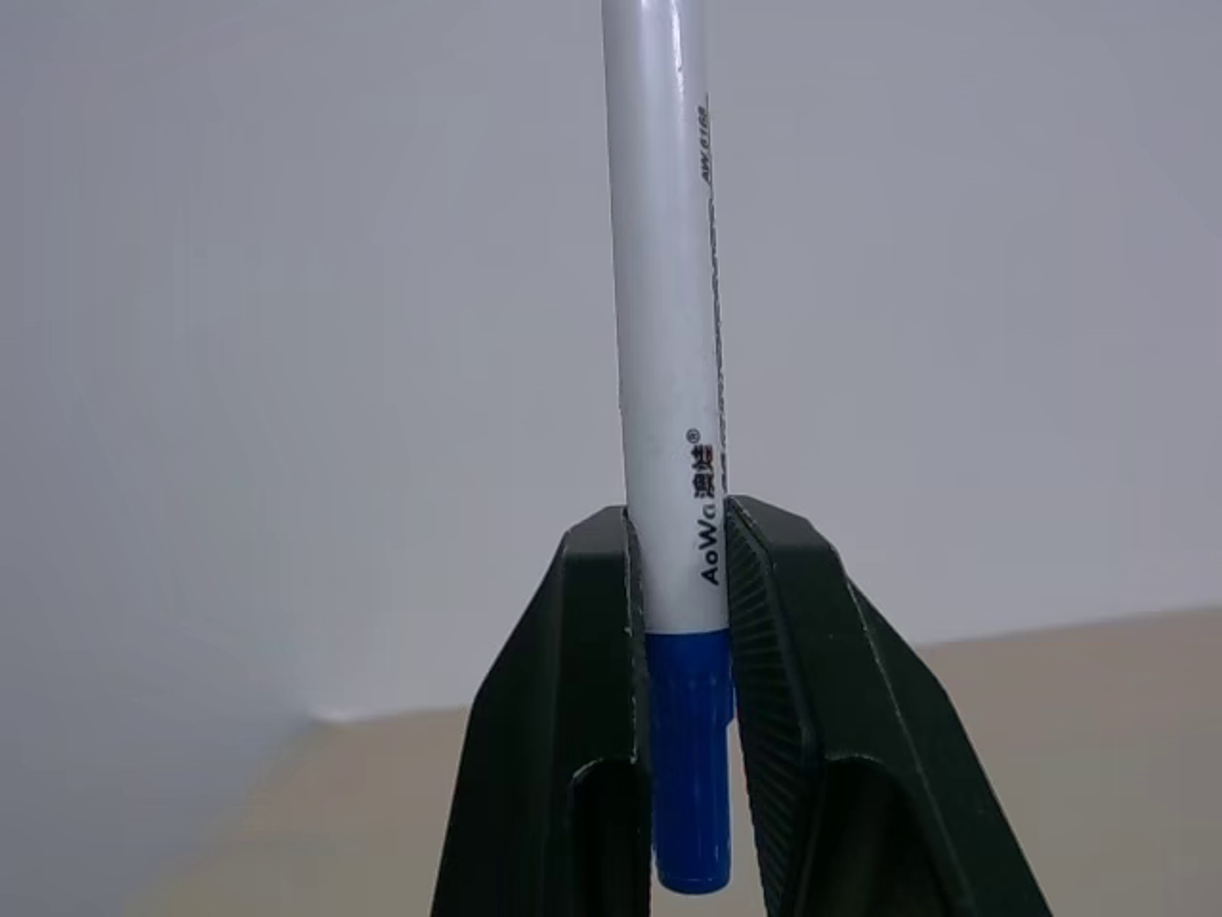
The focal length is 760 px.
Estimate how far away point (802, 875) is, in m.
0.063
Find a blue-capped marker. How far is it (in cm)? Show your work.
Position in the image: (669, 323)
Opposite edges: (625, 448), (722, 443)
Span in pixels = √((722 - 625)² + (448 - 443)²) = 97 px
Real span ≈ 1.2 cm
Depth = focal length · real span / span in pixels = 760 · 1.2 / 97 = 9.4 cm
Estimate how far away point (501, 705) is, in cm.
6.6
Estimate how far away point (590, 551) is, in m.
0.081
